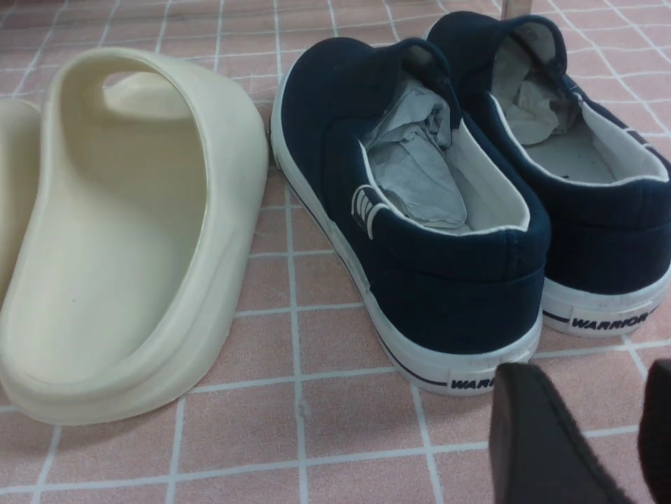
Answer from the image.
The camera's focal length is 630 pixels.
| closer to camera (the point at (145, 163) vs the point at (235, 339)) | point at (235, 339) |
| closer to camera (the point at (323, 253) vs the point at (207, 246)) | point at (207, 246) |
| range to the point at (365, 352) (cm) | 29.4 |
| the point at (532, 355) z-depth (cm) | 28.9 |
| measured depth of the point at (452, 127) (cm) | 29.8 |
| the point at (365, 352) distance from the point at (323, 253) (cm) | 7.1 |
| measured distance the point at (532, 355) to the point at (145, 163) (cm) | 24.4 |
